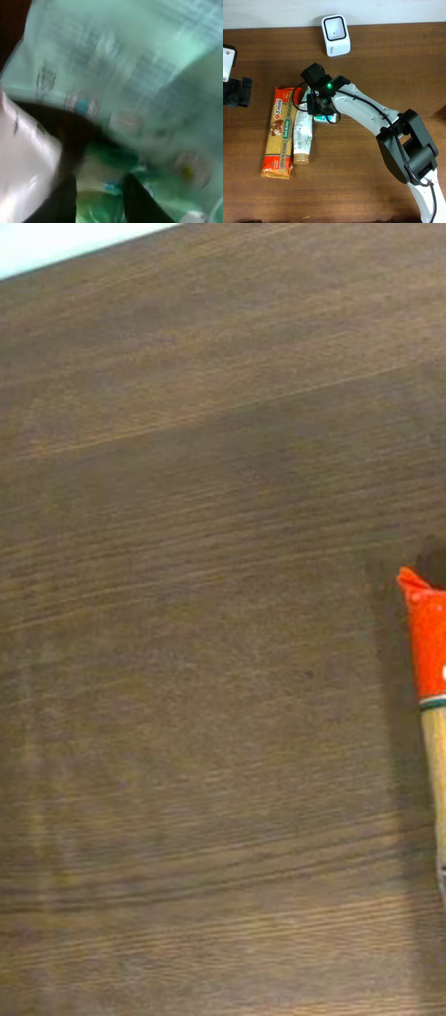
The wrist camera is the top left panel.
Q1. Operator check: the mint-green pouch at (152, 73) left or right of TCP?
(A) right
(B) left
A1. A

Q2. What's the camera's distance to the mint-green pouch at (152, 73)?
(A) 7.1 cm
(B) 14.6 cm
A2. A

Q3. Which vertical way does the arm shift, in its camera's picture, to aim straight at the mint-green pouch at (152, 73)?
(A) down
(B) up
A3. B

